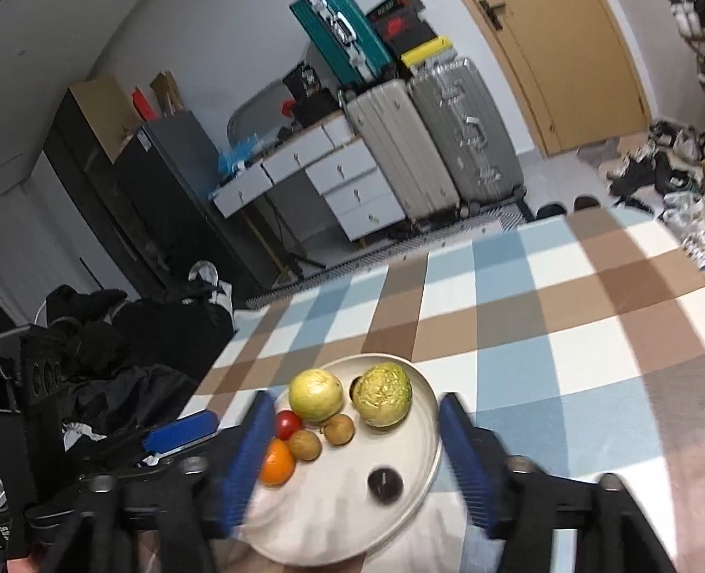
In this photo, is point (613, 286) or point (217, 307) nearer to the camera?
point (613, 286)

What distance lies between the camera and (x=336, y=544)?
0.584 feet

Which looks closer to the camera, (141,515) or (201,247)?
(141,515)

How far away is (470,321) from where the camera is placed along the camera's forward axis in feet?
1.01

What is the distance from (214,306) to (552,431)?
2.812 ft

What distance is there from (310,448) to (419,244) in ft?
4.71

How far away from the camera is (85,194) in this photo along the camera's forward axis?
2090mm

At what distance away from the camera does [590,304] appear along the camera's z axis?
0.775ft

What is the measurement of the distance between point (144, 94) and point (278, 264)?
1.88 meters

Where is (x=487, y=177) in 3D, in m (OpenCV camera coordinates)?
(0.639, -0.532, 1.440)

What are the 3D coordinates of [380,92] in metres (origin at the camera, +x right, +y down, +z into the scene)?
(0.123, -0.905, 1.354)

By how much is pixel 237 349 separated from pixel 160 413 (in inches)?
10.92

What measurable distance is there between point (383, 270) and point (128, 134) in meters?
2.61

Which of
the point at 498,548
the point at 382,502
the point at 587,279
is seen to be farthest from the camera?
the point at 587,279

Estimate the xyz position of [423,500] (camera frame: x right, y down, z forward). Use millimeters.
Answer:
(47, 140, 184)

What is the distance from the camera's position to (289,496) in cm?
23.5

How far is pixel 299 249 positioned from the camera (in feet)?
7.88

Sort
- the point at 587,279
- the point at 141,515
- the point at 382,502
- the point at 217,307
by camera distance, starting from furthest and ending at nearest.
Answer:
the point at 217,307 → the point at 587,279 → the point at 382,502 → the point at 141,515

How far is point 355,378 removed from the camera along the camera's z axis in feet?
0.94

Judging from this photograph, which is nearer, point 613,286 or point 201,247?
point 613,286

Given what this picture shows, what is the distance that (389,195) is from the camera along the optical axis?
65.31 inches

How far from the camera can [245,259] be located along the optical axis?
208.5cm

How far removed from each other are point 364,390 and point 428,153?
146.5cm
